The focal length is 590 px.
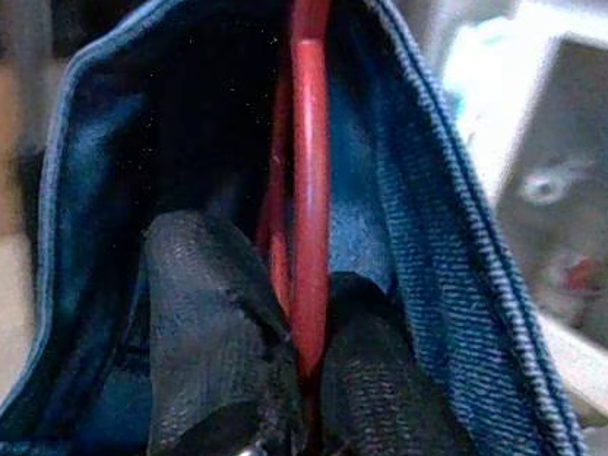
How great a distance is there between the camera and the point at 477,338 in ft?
0.270

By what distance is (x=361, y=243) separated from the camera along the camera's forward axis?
4.24 inches

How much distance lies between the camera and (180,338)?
0.066 metres

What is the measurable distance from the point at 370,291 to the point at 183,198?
0.056 metres

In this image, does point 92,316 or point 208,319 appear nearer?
point 208,319

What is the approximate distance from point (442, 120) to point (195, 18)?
0.156ft

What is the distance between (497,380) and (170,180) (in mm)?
76

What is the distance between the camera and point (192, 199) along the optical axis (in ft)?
0.415

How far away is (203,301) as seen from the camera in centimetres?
6.9

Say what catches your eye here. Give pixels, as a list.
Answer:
- red hanger (309,183)

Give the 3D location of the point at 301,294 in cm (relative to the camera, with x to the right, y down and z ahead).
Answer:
(0.0, 0.9, 7.7)

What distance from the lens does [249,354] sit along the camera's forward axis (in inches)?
2.48

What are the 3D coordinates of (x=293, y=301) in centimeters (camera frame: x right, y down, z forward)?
(-0.2, 1.0, 7.7)

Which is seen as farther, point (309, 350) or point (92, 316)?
point (92, 316)

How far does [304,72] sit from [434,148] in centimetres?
2.2

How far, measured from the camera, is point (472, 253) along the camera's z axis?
3.31 inches

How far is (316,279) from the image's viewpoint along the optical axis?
78 millimetres

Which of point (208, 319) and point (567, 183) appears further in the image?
point (567, 183)
